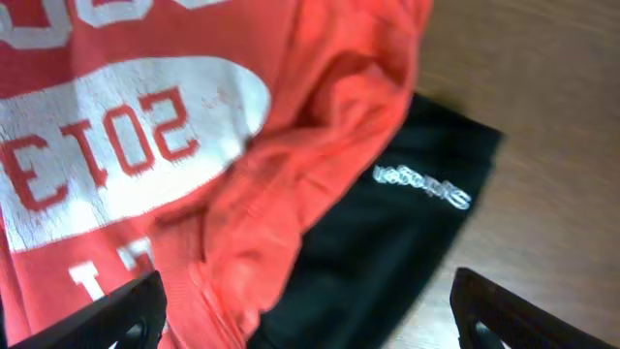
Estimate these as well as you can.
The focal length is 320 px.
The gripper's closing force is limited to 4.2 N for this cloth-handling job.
How far away does pixel (303, 135) sit from the point where this was shot? I need it in centimeters. 14.7 centimetres
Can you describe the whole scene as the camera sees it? A red cloth item with white areas and red characters is bunched up on the left, partly over a black cloth item with a small white logo. They lie on a brown, wood-like surface, and the dark tips of a gripper show at the lower edge. The picture is somewhat blurry.
quick q: pixel (43, 126) farther from cam than the small white logo @ (420, 186)? No
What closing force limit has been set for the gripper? The closing force limit is 4.2 N.
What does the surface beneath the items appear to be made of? It appears to be made of brown wood or a wood-look material.
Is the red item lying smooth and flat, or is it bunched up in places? Bunched up in places
